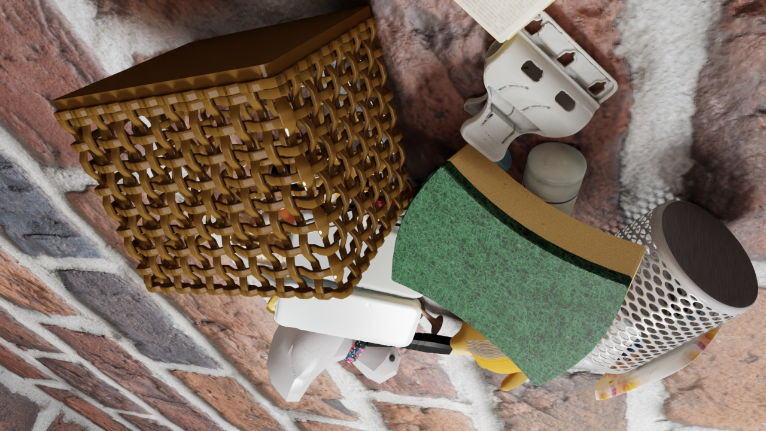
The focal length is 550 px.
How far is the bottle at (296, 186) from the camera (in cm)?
75.4
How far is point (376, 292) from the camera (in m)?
0.745
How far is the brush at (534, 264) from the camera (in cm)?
63.6
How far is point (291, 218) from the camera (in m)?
0.773
